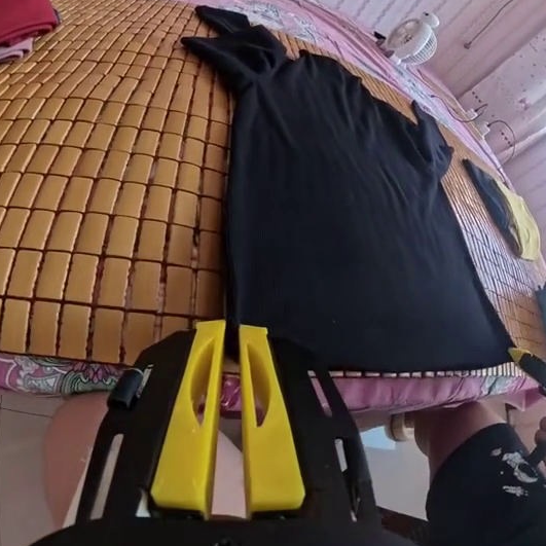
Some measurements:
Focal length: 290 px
How far does the point at (210, 195) lie from the point of view of this shot? Round it.
0.33 m
Which is nearer to us in this shot, the point at (323, 144) or the point at (370, 383)?
The point at (370, 383)
From the camera, how far is the point at (16, 417)? Round it.
0.53 m
Which is at a greater distance from the camera, the point at (332, 510) or the point at (146, 251)?
The point at (146, 251)
